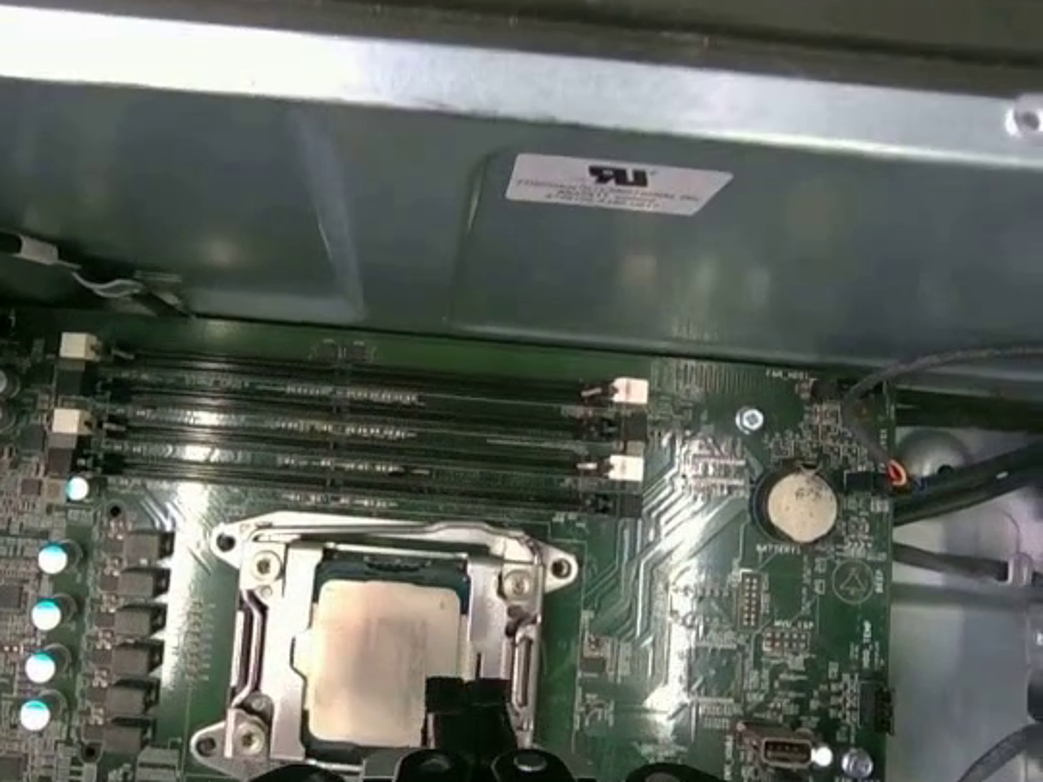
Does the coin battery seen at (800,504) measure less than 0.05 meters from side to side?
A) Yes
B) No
A

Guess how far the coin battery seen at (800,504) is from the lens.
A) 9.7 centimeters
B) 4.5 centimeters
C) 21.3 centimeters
C

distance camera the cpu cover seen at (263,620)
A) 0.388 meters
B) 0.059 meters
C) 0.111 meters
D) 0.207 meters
D

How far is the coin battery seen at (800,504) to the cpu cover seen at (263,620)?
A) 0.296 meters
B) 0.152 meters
B

